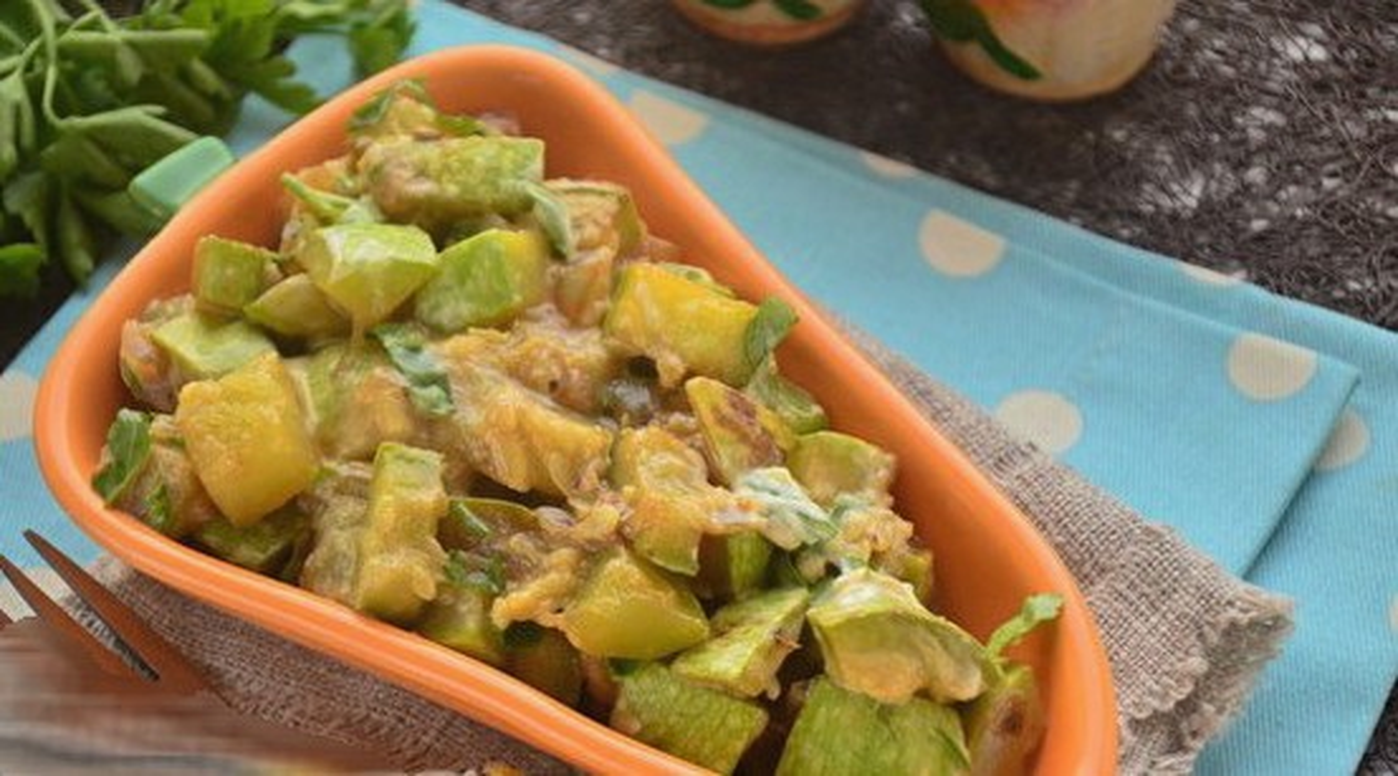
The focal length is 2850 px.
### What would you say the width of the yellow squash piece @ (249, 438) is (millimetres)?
I'd put it at 19 mm.

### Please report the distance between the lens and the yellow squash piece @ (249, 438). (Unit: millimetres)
I'd say 454 mm.

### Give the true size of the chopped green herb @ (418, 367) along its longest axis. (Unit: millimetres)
Roughly 17 mm at its longest.

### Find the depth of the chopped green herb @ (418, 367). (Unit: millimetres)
464 mm, roughly.

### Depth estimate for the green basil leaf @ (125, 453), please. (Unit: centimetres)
It's about 46.8 cm away.

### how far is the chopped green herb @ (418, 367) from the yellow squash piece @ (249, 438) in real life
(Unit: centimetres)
Best guess: 3.0 cm.

